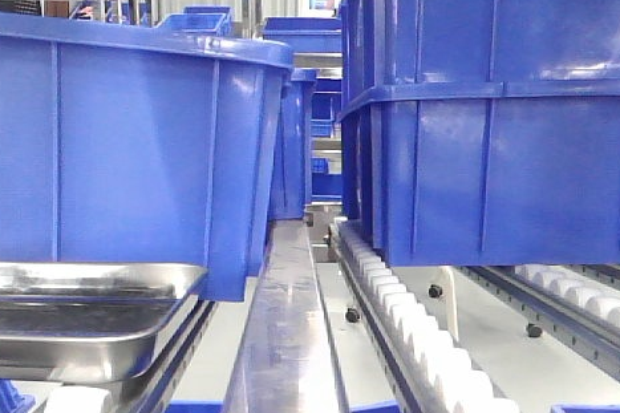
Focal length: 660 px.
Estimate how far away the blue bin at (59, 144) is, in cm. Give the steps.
True span: about 15.0 cm
Edges: (47, 259), (73, 23)
Span in the image = sqrt((73 - 47)^2 + (259 - 23)^2) = 237 px
Depth = focal length * true span / span in the image = 660 * 15.0 / 237 = 41.8 cm
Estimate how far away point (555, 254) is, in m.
0.632
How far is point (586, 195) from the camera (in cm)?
61.5
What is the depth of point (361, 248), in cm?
77.0
